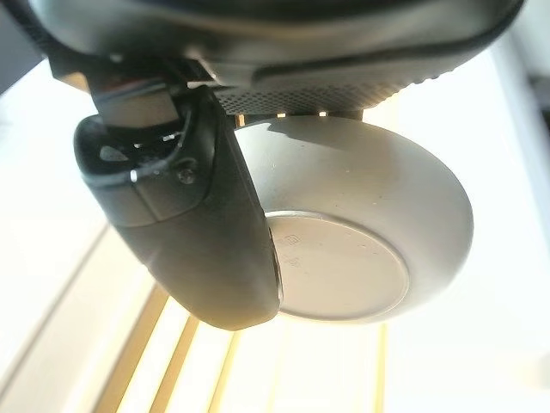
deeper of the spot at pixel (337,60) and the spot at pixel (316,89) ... The spot at pixel (316,89)
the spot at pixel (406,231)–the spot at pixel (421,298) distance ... 5 cm
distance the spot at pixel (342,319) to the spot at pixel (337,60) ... 16 cm
